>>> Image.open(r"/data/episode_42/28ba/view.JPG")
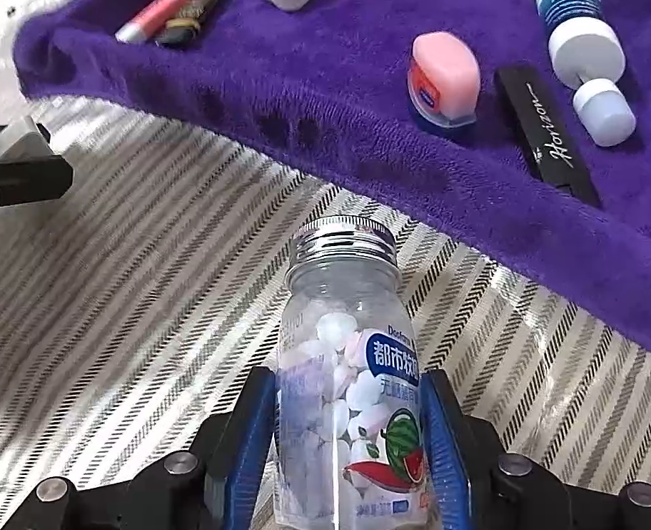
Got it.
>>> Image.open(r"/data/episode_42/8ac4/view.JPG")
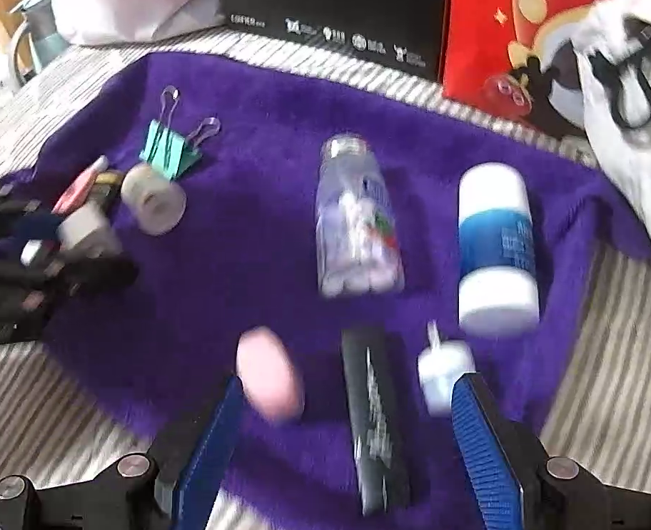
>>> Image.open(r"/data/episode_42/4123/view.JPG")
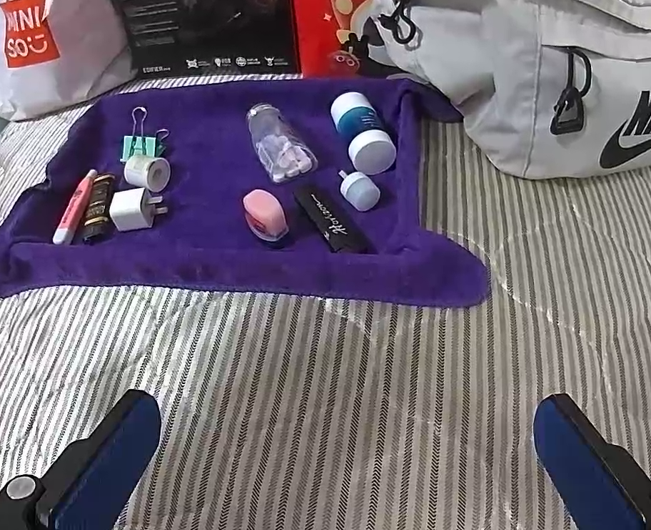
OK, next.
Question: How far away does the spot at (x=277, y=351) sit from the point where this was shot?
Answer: 0.274 metres.

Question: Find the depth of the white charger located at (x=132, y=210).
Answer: 0.320 metres.

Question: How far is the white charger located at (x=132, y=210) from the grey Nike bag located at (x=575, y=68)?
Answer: 0.350 metres.

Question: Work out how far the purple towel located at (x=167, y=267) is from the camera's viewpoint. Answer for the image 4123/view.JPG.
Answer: 0.280 metres.

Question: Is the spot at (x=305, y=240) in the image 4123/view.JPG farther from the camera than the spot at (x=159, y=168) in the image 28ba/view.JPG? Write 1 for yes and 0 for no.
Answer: 1

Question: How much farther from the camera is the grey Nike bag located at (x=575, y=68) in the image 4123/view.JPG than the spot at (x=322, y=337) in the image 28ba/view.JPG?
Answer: 0.150 metres.

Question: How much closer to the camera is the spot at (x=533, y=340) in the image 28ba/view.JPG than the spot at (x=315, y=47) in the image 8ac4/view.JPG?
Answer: 0.204 metres.

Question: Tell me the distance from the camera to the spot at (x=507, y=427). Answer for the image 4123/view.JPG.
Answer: 0.230 metres.

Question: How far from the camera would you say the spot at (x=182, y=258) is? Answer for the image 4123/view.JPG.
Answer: 0.277 metres.

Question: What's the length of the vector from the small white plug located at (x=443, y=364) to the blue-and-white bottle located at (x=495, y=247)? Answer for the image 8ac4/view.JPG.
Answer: 0.056 metres.

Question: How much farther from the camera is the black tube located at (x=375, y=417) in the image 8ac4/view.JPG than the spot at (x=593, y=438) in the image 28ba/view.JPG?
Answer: 0.057 metres.

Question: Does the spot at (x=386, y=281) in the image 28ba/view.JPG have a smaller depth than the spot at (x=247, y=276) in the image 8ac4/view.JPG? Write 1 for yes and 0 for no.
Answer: 1

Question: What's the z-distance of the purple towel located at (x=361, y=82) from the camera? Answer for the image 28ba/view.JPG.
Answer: 0.186 metres.

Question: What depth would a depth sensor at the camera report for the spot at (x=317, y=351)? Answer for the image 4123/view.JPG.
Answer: 0.272 metres.

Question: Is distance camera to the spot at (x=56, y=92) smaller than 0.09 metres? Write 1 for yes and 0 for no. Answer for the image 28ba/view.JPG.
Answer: 0

